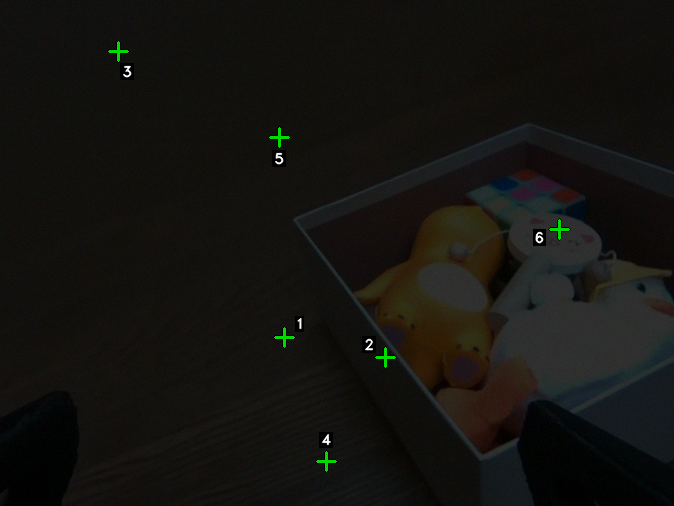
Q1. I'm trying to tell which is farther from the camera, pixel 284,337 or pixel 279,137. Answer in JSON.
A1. {"answer": "pixel 279,137"}

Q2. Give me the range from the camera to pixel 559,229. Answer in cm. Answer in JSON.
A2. {"answer_cm": 28.8}

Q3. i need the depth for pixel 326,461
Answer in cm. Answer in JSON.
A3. {"answer_cm": 25.8}

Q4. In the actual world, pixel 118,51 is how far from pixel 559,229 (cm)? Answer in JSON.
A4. {"answer_cm": 45.8}

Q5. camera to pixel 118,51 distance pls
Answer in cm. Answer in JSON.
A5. {"answer_cm": 46.9}

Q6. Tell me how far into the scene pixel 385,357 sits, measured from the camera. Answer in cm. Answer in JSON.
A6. {"answer_cm": 21.5}

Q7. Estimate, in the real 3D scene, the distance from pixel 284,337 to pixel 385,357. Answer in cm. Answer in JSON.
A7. {"answer_cm": 14.2}

